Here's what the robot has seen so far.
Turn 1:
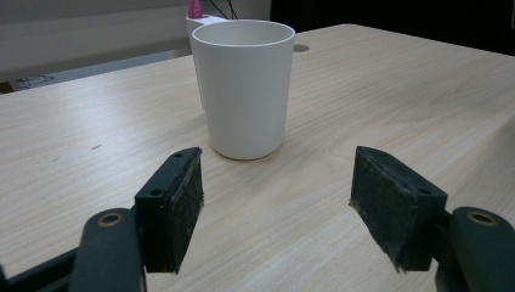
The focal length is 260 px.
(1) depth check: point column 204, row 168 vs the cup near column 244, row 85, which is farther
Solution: It's point column 204, row 168.
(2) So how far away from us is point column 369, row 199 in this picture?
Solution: It's roughly 8.8 cm from the lens.
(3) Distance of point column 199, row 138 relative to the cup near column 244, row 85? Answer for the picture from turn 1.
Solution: Close to 9.2 cm.
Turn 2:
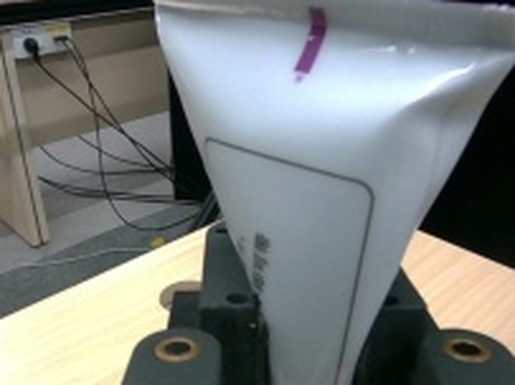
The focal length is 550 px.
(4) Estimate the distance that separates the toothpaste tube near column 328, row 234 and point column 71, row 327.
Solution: approx 42.4 cm
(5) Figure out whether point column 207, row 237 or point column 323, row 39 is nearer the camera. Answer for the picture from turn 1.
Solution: Point column 207, row 237 is nearer.
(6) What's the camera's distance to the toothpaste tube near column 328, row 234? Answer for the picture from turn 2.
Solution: Depth: 6.8 cm.
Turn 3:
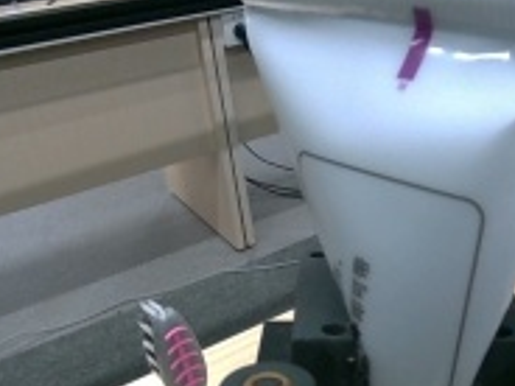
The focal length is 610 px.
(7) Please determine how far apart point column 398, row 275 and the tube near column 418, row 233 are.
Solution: My estimate is 0.6 cm.
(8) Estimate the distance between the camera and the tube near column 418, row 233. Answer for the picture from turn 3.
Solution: I'd say 6.7 cm.
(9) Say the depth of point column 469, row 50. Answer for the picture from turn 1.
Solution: It's 45.9 cm away.
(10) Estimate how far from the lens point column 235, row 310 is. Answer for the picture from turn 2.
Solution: About 7.6 cm from the camera.
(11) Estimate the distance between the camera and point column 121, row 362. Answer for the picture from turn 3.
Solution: That's 147.7 cm.
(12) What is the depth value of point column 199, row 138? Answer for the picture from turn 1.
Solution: Roughly 25.4 cm from the viewpoint.
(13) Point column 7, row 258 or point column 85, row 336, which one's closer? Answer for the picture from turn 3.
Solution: I'd say point column 85, row 336.
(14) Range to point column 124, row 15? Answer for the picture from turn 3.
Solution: 98.7 cm.
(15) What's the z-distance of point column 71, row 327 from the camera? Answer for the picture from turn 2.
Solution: It's roughly 44.5 cm from the lens.
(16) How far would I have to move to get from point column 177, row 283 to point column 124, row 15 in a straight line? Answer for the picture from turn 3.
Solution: 92.5 cm or so.
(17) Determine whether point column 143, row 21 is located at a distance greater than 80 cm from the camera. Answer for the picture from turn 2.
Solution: yes
